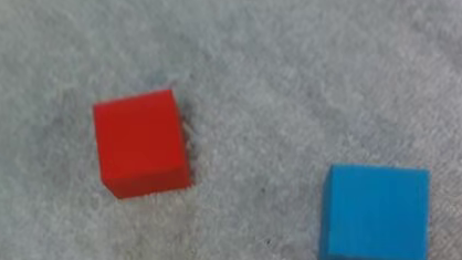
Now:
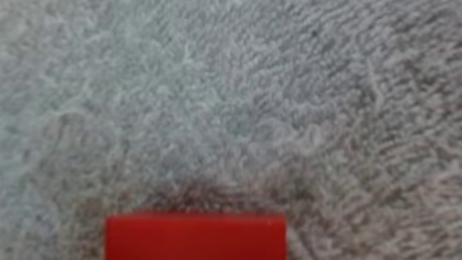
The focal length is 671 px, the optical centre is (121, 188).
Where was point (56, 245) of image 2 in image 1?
[68, 155]
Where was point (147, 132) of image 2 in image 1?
[107, 92]
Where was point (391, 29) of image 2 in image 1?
[213, 26]
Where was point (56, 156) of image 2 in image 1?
[63, 113]
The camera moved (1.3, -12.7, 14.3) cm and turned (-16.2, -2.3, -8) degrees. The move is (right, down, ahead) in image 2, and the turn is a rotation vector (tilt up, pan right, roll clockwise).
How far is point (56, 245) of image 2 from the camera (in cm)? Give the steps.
In image 1: (68, 155)
Lens distortion: small
Corrected for the turn = (68, 155) rotated by (16.2, 2.3, 8) degrees = (112, -48)
Parallax in y = -48 − 245 = -293 px
Pixels from centre = -48 − 188 = -236 px
Depth = (focal length × move down − pixels from centre × move ahead) / parallax = (671 × (-12.7) − (-236) × 14.3) / (-293) = (-8521.7 − (-3374.8)) / (-293) = -5146.9 / (-293) = 17.6 cm
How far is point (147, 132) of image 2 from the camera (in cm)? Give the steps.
In image 1: (107, 92)
Lens distortion: small
Corrected for the turn = (107, 92) rotated by (16.2, 2.3, 8) degrees = (163, -114)
Parallax in y = -114 − 132 = -246 px
Pixels from centre = -114 − 188 = -302 px
Depth = (focal length × move down − pixels from centre × move ahead) / parallax = (671 × (-12.7) − (-302) × 14.3) / (-246) = (-8521.7 − (-4318.6)) / (-246) = -4203.1 / (-246) = 17.1 cm
